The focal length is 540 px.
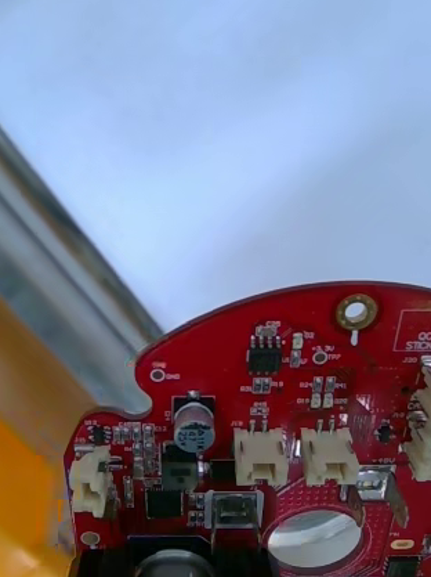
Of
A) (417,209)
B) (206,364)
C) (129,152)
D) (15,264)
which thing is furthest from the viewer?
(417,209)

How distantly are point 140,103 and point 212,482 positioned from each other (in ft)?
0.39

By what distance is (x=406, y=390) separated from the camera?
3.60 inches

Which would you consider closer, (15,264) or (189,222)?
(15,264)

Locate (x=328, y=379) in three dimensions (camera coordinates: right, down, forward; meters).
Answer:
(0.018, 0.015, 0.089)

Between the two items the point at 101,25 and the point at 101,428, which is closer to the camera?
the point at 101,428

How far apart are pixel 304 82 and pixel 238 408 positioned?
12.2 centimetres

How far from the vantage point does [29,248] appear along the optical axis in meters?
0.16

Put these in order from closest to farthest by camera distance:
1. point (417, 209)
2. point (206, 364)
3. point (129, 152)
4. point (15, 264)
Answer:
1. point (206, 364)
2. point (15, 264)
3. point (129, 152)
4. point (417, 209)

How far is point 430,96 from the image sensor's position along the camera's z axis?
0.18 metres

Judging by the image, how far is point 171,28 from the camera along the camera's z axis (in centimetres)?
16.2

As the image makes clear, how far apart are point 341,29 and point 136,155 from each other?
0.242ft

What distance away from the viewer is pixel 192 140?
6.90 inches

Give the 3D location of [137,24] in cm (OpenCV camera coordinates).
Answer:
(-2.3, -7.7, 16.0)

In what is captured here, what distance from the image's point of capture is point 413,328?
87 millimetres

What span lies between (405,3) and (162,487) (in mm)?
159

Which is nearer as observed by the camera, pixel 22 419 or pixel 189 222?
pixel 189 222

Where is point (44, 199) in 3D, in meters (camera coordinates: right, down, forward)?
(-0.055, -0.028, 0.172)

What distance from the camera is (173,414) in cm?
9.0

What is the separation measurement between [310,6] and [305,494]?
141 millimetres

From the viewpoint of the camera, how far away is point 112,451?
92 millimetres

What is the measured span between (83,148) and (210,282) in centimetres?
6.3

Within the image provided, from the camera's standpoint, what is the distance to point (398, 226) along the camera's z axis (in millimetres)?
199
